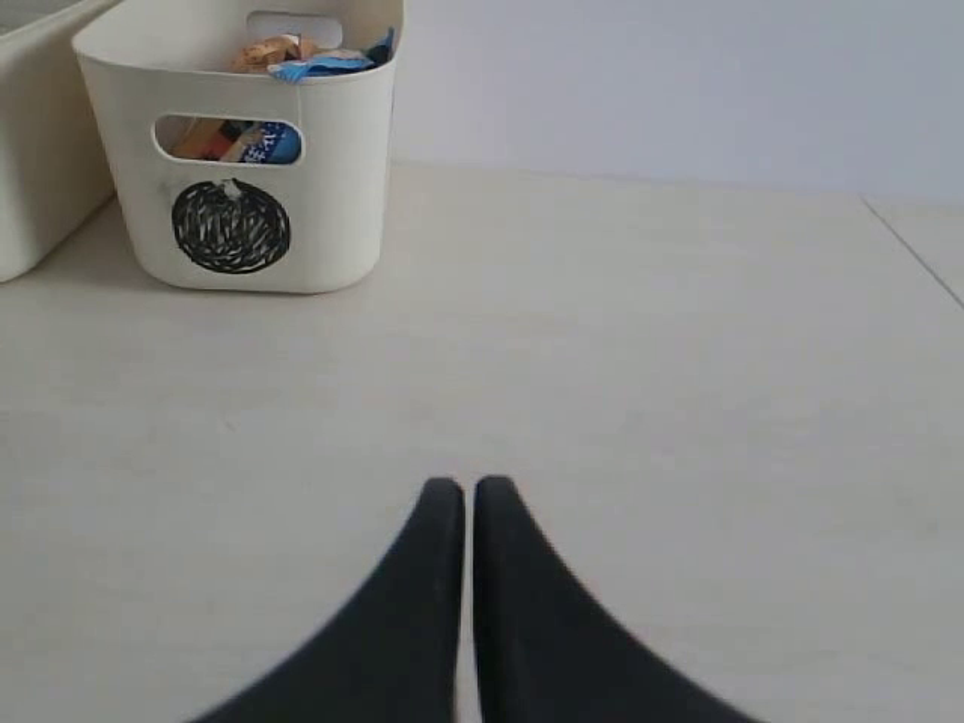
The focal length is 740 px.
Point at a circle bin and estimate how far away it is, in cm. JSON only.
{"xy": [166, 51], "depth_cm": 53.3}
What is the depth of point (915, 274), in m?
0.563
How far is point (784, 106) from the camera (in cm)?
61.9
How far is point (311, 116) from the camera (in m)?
0.396
